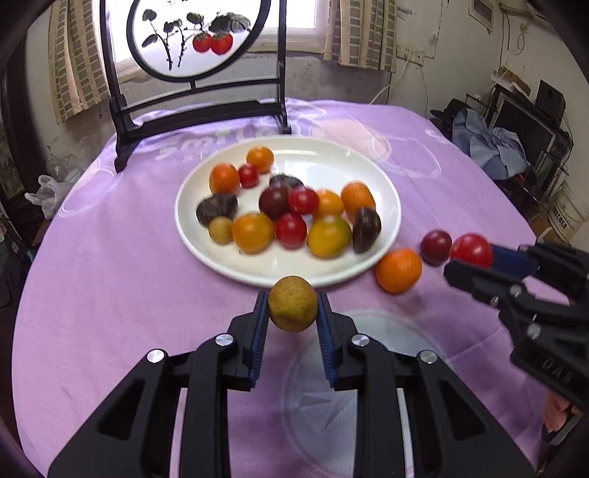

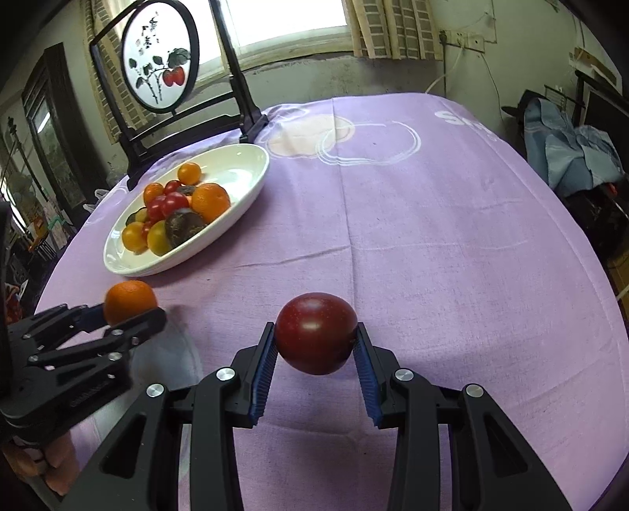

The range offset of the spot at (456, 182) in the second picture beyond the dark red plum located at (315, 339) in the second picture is 12.0 cm.
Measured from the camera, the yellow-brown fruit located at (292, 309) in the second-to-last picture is 10.4 cm away.
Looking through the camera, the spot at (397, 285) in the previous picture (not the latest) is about 18.4 cm away.
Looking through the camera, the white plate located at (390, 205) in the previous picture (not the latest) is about 24.1 cm away.
